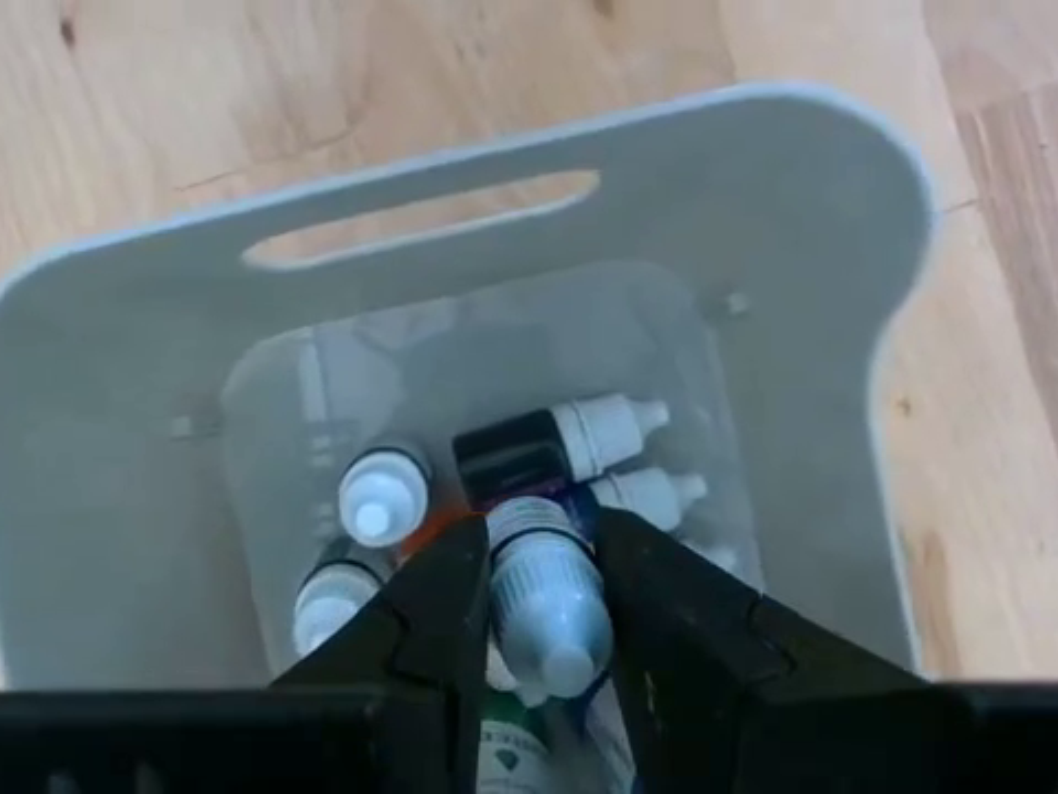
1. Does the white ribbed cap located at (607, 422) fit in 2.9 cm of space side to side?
yes
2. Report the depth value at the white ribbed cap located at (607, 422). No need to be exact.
Looks like 14 cm.
